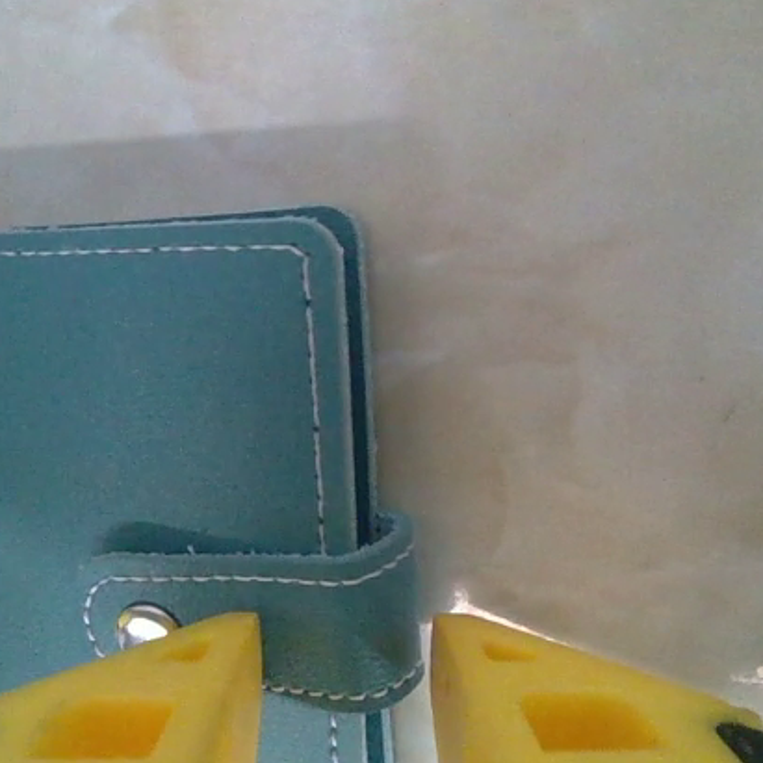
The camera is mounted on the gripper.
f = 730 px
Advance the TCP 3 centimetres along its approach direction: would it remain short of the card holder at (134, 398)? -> no
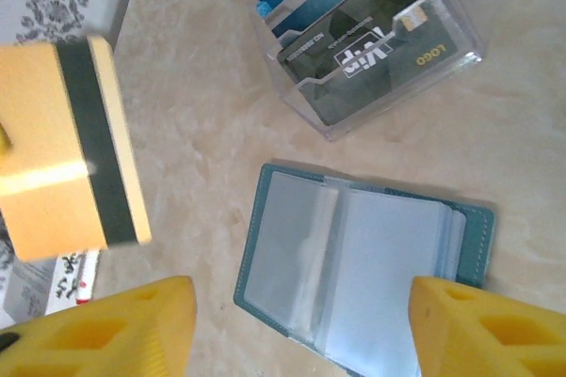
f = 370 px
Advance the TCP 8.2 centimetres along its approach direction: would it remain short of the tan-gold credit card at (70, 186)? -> no
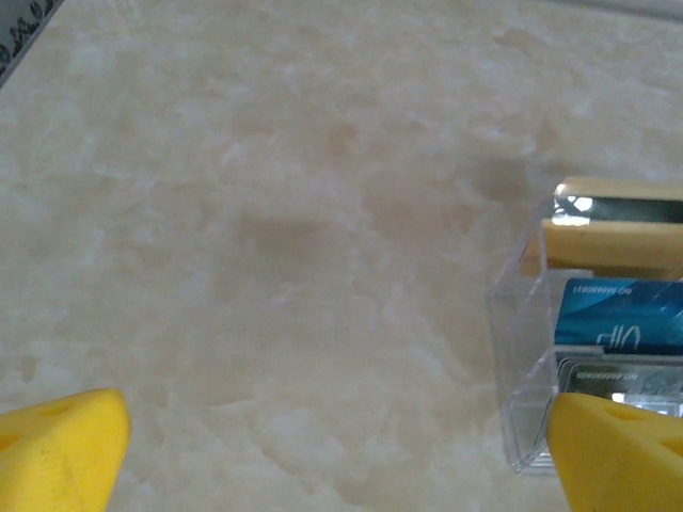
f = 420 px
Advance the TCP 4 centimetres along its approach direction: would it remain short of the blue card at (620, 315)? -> yes
